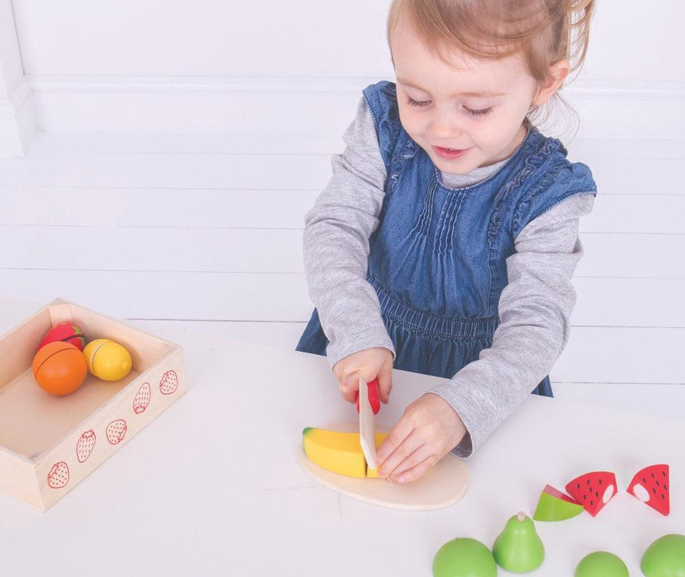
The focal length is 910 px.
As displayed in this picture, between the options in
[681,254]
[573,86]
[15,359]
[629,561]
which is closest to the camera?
[629,561]

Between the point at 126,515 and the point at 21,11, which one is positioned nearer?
the point at 126,515

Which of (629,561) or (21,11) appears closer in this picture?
(629,561)

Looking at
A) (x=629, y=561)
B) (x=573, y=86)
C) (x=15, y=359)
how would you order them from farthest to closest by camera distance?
(x=573, y=86) → (x=15, y=359) → (x=629, y=561)

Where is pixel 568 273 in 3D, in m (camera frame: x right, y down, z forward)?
(0.25, -0.02, 1.03)

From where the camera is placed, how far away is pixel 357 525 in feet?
2.44

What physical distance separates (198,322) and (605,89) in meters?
1.43

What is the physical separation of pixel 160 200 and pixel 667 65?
1466 millimetres

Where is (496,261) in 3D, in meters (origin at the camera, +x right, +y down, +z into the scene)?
(0.19, -0.03, 1.11)

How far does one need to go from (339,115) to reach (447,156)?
1.62 meters

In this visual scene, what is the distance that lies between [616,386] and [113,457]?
1.20 meters

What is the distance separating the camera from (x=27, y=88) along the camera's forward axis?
8.32 feet

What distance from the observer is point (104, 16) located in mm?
2466

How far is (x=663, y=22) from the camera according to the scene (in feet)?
8.19

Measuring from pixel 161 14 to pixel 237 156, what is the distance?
0.44 meters

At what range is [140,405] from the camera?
82 centimetres

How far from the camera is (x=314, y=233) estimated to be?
113 centimetres

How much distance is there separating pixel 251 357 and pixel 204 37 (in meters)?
1.76

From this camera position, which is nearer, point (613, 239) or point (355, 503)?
point (355, 503)

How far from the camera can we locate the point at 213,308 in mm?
1903

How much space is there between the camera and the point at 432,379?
921 mm

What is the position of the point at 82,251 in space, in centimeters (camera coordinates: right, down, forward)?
(-60, -9, 206)

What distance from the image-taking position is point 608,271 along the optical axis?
2067 mm
